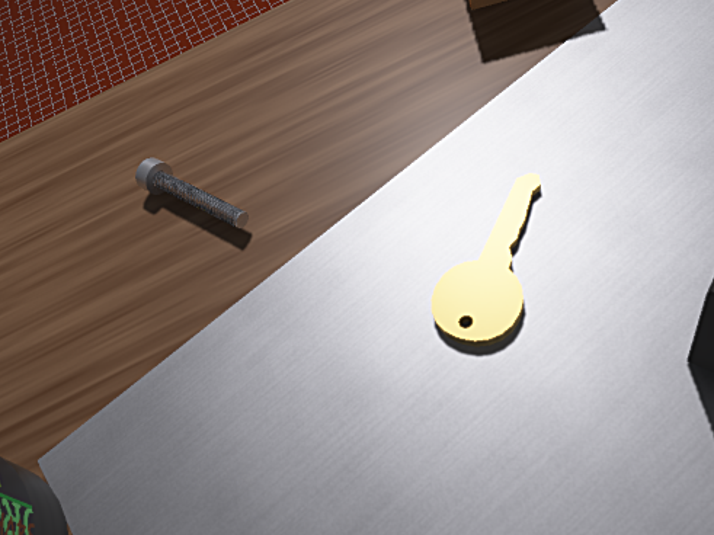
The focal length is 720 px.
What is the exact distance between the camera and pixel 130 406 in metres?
0.21

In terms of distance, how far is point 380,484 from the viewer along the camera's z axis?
178 mm

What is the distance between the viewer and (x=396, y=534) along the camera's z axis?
170mm

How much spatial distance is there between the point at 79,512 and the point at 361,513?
7.8cm

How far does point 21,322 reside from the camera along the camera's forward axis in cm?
23.7

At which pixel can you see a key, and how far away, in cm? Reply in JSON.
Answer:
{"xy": [487, 279], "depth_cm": 19.6}

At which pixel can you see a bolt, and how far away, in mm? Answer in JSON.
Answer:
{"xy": [163, 182], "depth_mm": 243}

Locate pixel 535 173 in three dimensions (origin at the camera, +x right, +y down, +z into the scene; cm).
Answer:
(5.4, -2.8, 21.5)

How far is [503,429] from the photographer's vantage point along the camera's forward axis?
17.7 centimetres

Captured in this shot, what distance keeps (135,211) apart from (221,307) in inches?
2.22

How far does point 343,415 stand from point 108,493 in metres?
0.07

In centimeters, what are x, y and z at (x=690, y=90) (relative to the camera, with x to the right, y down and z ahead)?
(10.1, -5.4, 21.7)

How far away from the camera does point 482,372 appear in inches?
7.34

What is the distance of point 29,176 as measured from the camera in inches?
10.81

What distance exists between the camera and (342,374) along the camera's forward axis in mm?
196

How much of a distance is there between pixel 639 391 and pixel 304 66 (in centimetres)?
16.7
